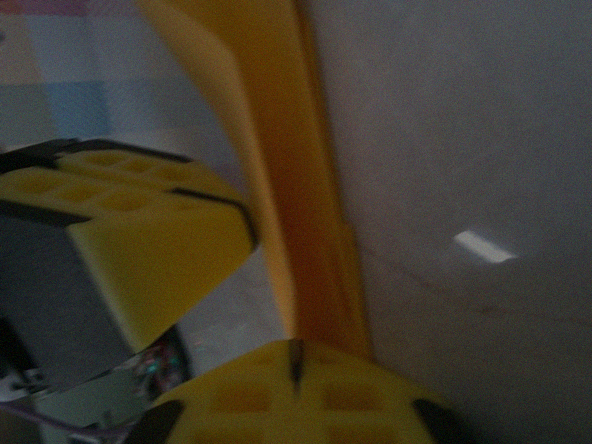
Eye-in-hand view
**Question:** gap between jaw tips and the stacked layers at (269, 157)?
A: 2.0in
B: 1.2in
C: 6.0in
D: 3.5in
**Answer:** A

